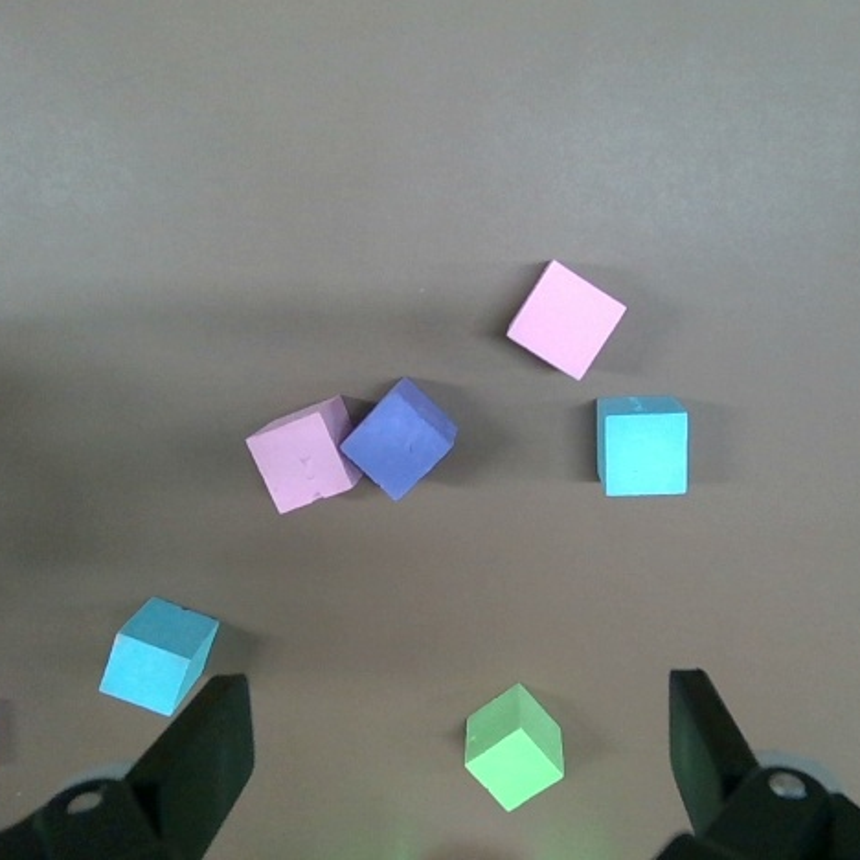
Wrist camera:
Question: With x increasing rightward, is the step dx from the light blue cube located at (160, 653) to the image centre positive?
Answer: yes

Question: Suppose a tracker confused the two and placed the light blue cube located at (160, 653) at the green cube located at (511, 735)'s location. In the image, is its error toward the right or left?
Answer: right

